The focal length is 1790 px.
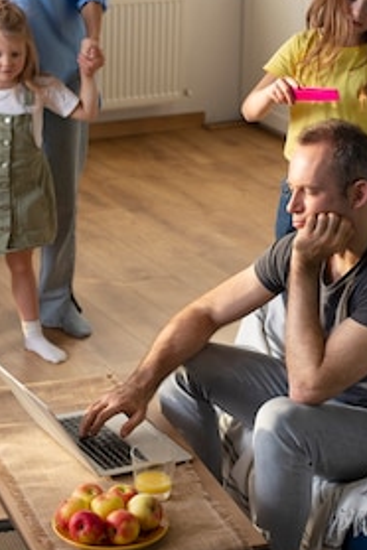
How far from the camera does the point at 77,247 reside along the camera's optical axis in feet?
21.0

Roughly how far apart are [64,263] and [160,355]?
1690 mm

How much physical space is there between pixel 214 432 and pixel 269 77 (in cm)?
118

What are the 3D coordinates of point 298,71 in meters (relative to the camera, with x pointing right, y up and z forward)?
(0.31, 0.54, 4.77)

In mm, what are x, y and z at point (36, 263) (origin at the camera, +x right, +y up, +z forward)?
(-507, 41, 6229)

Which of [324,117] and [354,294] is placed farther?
[324,117]

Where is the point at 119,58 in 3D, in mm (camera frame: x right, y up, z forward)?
(-270, 916, 7571)

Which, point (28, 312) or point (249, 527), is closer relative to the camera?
point (249, 527)

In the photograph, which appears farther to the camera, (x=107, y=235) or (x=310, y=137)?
(x=107, y=235)

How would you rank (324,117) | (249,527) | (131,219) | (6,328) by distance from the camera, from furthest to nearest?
1. (131,219)
2. (6,328)
3. (324,117)
4. (249,527)

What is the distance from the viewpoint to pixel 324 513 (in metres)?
3.73

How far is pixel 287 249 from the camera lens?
12.7ft

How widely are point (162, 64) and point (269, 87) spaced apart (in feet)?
9.99

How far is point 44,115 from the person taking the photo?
5313 millimetres

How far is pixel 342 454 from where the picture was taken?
368 cm

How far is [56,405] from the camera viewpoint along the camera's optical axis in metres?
3.89

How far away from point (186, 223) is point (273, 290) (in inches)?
109

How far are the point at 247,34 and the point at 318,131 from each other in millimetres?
4261

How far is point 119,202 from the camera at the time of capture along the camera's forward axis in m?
6.90

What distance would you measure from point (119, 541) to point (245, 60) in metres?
4.84

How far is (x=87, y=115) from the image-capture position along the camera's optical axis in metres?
5.19

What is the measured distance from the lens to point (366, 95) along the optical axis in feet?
15.4

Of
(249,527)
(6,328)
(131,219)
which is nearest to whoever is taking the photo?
(249,527)
